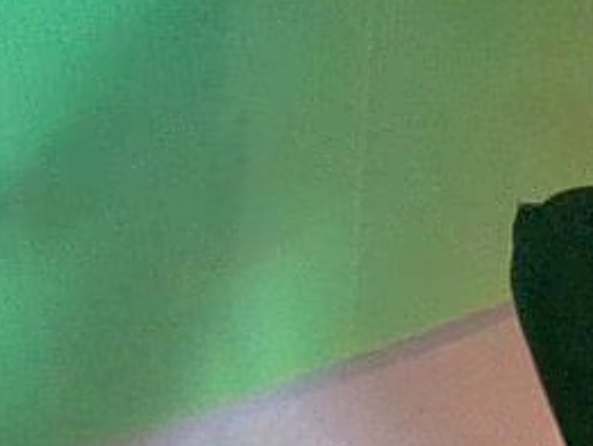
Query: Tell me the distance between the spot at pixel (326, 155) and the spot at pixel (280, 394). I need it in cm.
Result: Approx. 12.4 cm
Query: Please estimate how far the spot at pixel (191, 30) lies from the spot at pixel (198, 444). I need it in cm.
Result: Approx. 19.7 cm
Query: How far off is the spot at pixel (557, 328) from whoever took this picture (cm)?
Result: Approx. 9.6 cm
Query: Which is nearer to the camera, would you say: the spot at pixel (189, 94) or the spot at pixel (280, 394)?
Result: The spot at pixel (189, 94)
